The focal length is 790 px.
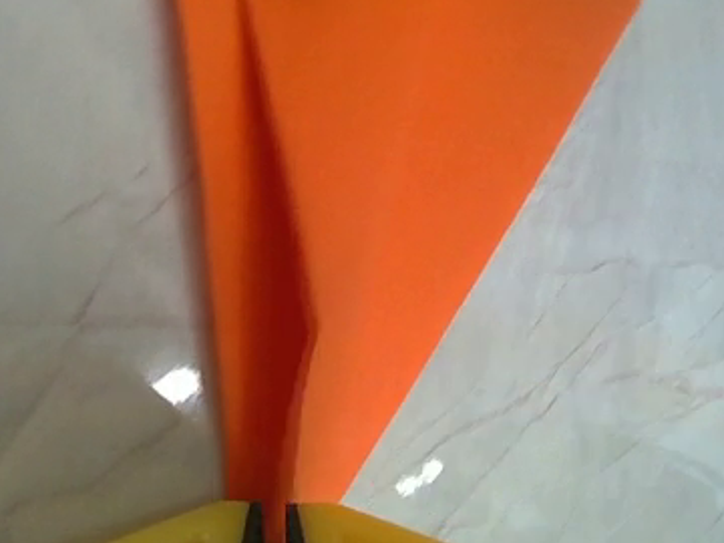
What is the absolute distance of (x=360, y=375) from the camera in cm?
10.6

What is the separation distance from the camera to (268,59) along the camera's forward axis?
83 millimetres

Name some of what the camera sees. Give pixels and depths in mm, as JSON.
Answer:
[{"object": "creased paper", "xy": [419, 61], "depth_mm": 103}]

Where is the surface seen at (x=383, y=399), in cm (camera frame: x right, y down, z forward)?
(0.3, 1.7, 11.0)

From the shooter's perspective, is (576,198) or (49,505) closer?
(49,505)

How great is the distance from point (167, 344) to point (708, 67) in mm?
137

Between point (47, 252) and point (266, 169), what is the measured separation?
2.7 centimetres

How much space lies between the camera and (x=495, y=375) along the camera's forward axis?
131 mm

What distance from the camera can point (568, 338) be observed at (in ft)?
0.483

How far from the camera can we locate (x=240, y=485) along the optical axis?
3.66 inches

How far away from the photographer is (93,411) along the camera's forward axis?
0.252ft

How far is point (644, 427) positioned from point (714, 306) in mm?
38

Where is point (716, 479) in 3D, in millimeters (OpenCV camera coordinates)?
(93, 55, 221)

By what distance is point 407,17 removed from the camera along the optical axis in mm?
99

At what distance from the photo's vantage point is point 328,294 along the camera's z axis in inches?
3.85

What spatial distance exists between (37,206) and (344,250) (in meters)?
0.041

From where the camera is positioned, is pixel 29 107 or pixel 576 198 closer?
pixel 29 107

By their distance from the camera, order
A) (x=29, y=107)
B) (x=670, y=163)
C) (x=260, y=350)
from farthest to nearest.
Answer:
1. (x=670, y=163)
2. (x=260, y=350)
3. (x=29, y=107)
